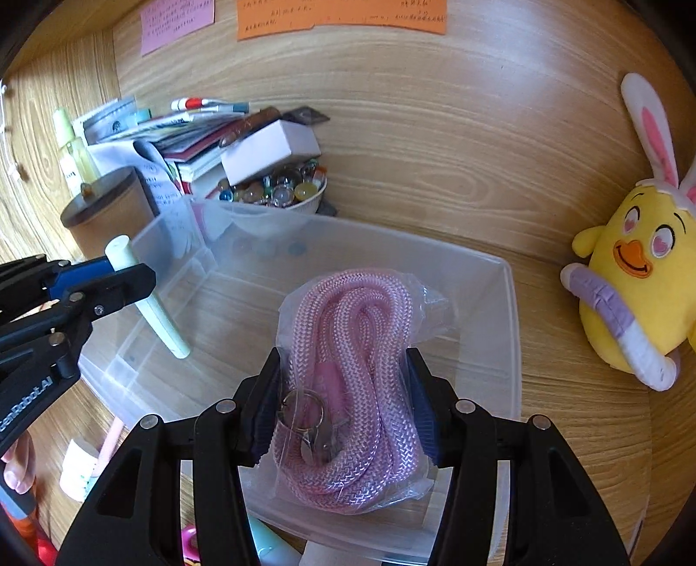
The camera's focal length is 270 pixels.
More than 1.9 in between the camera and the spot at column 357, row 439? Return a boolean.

True

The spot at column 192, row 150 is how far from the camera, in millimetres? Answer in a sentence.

The spot at column 192, row 150 lies at roughly 184 mm from the camera.

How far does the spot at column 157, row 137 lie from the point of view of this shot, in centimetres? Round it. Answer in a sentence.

The camera sees the spot at column 157, row 137 at a depth of 15 cm.

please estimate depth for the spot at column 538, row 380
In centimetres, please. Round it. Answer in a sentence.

The spot at column 538, row 380 appears at a camera distance of 16 cm.

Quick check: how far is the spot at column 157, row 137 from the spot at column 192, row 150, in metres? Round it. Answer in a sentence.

In the real scene, the spot at column 157, row 137 and the spot at column 192, row 150 are separated by 0.04 m, point to point.

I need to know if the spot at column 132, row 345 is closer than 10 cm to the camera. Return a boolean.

False

